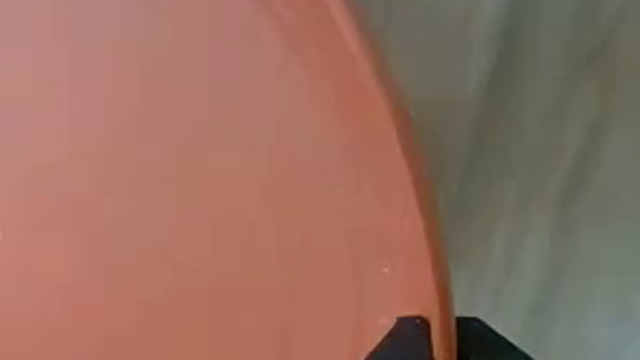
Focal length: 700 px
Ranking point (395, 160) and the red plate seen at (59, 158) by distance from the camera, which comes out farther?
red plate seen at (59, 158)
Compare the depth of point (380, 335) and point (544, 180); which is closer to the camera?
point (380, 335)
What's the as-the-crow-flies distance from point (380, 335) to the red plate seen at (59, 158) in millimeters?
73
